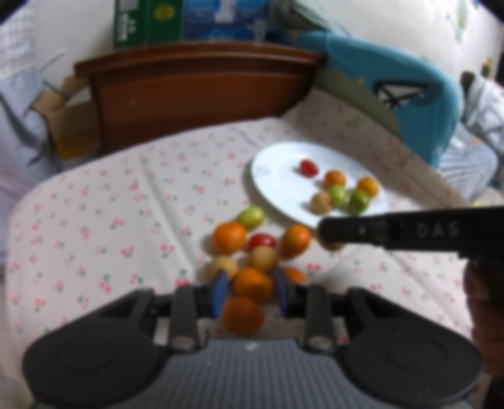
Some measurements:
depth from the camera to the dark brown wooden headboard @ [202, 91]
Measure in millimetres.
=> ~385 mm.
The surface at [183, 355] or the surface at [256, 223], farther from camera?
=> The surface at [256, 223].
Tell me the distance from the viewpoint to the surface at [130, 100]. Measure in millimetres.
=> ~334 mm.
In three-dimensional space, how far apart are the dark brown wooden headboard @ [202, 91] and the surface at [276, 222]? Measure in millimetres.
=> ~291 mm.
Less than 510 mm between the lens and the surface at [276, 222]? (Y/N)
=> Y.
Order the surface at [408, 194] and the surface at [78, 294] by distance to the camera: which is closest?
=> The surface at [78, 294].
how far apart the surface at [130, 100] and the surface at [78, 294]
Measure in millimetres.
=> ~326 mm.
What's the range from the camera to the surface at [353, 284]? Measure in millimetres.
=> ~217 mm.
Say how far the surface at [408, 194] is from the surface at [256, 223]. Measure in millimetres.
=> ~287 mm.
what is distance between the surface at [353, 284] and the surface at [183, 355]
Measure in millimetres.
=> ~206 mm.
